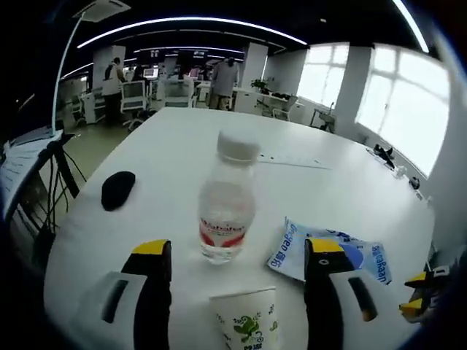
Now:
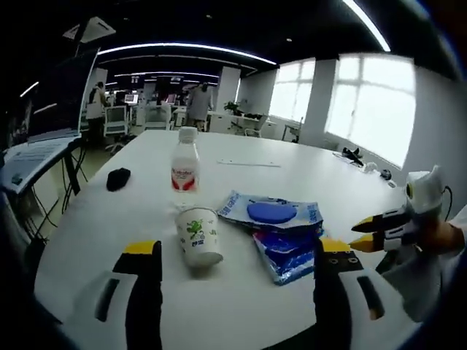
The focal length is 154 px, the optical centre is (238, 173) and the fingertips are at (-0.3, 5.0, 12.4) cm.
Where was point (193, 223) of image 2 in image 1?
[244, 320]
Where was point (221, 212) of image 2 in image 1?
[273, 262]
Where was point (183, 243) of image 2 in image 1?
[228, 340]
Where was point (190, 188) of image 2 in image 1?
[234, 245]
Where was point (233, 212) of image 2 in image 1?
[288, 258]
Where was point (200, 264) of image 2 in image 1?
out of view
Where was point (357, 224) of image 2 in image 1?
[410, 280]
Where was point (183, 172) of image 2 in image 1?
[225, 228]
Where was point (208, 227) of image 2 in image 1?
[267, 322]
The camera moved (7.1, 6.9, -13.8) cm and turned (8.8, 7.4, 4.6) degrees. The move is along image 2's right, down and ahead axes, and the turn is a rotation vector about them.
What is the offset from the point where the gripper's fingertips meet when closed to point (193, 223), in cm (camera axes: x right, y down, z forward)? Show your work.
Match in image 1: (244, 320)
Lens distortion: too large to triangulate
Depth ≈ 20.8 cm
Right of the camera ≈ -6.5 cm
Down from the camera ≈ 7.2 cm
From the fingertips = (right, down, depth) - fingertips = (-6.5, 7.2, 20.8) - (-0.3, 5.0, 12.4) = (-6.2, 2.2, 8.4) cm
Is that point where the fingertips would close? no
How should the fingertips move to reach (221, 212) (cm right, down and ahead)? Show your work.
Match in image 1: (273, 262)
Lens distortion: too large to triangulate
Depth ≈ 31.1 cm
Right of the camera = (x - centre x) × depth / focal length = (221 - 238) × 31.1 / 154 = -3.4 cm
Down from the camera = (y - centre y) × depth / focal length = (212 - 173) × 31.1 / 154 = 7.9 cm
From the fingertips = (right, down, depth) - fingertips = (-3.4, 7.9, 31.1) - (-0.3, 5.0, 12.4) = (-3.1, 2.9, 18.7) cm
Is that point where the fingertips would close? no
